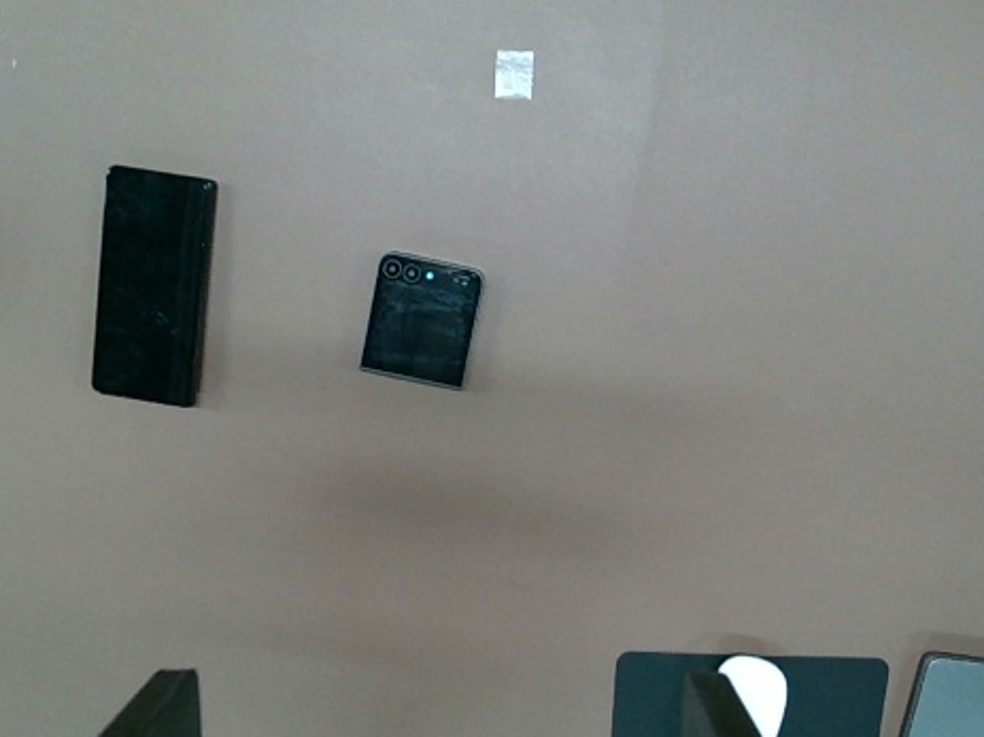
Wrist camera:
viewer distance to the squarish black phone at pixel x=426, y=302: 562 millimeters
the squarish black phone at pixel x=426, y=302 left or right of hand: left
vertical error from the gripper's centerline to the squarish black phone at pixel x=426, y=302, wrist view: 80 millimeters up
